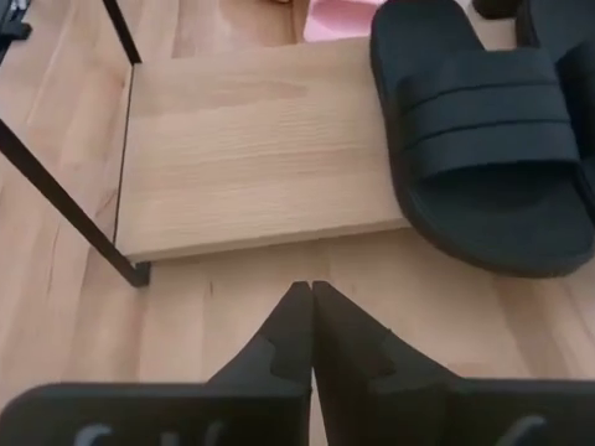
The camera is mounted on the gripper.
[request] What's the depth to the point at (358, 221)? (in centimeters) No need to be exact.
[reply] The camera is 26 centimeters from the point at (358, 221).
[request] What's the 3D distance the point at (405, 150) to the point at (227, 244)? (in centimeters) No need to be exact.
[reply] It comes to 12 centimeters.
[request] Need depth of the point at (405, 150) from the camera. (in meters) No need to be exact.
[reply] It's about 0.25 meters away.
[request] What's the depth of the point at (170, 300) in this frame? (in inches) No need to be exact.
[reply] Approximately 11 inches.
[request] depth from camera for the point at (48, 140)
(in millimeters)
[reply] About 367 millimeters from the camera.
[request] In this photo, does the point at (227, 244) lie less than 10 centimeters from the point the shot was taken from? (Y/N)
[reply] N.
